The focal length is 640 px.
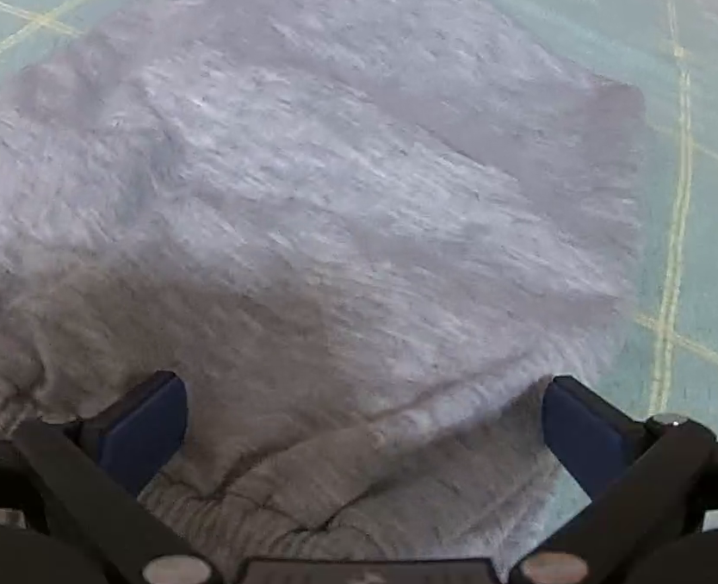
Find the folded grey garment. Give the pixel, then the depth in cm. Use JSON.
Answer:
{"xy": [305, 186], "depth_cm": 20.3}

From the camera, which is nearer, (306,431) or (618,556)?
(618,556)

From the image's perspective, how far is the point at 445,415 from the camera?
5.91 inches

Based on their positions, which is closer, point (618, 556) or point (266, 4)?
point (618, 556)

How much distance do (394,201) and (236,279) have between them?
0.06m

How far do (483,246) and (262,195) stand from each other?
0.07m

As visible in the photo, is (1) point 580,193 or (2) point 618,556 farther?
(1) point 580,193

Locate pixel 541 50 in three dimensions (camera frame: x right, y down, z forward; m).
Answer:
(0.101, -0.132, 0.325)

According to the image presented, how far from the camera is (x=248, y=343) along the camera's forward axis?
16.5cm

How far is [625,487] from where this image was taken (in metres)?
0.08

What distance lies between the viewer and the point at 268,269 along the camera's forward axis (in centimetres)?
17.8

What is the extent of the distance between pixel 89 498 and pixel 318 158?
153mm

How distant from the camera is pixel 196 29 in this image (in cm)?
25.1

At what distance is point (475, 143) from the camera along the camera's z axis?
26.4cm

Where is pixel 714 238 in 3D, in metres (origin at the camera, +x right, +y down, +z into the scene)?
(0.177, -0.023, 0.284)

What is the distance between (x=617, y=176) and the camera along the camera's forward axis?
26.1cm

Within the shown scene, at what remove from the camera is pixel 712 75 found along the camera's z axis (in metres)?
0.41

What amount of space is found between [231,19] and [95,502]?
235 mm
